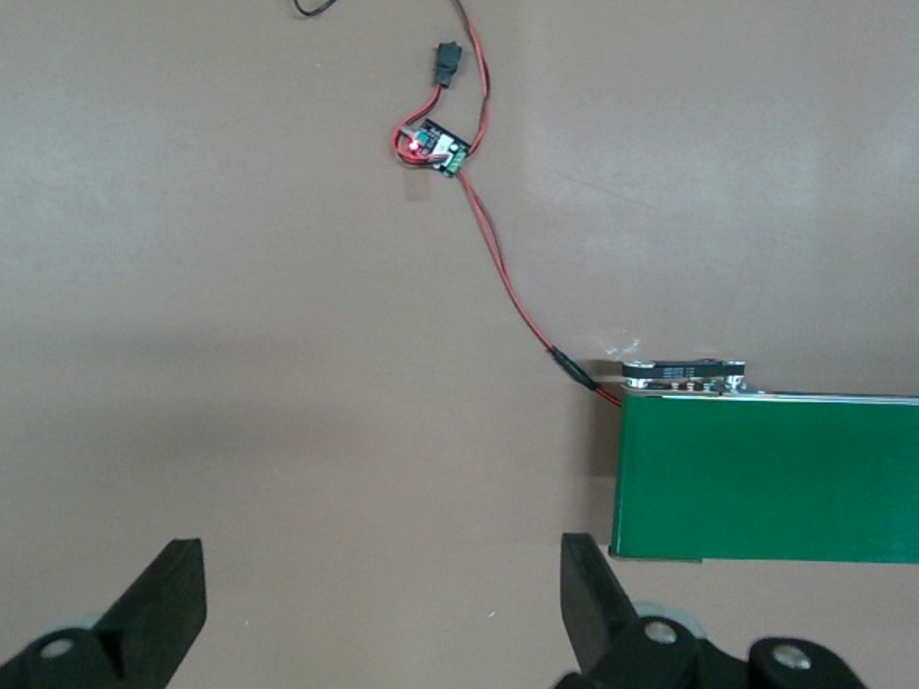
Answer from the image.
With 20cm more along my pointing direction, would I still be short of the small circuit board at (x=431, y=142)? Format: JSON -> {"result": true}
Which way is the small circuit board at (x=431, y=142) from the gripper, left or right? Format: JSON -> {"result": "right"}
